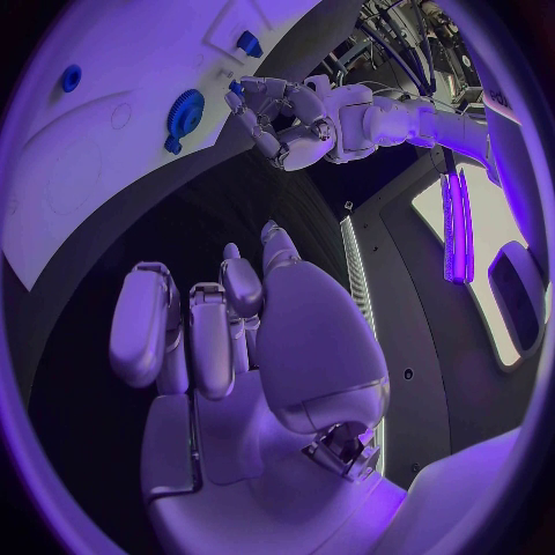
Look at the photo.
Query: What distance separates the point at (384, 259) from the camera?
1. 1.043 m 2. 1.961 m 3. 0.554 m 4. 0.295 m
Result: 2. 1.961 m
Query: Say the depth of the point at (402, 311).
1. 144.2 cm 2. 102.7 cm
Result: 1. 144.2 cm
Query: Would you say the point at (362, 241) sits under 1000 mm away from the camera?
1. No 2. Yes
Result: 1. No
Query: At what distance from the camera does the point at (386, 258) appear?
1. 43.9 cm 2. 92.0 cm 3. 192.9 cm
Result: 3. 192.9 cm
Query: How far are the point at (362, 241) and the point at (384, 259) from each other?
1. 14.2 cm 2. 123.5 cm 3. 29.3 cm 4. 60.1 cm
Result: 4. 60.1 cm
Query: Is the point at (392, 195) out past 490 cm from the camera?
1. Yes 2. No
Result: 2. No
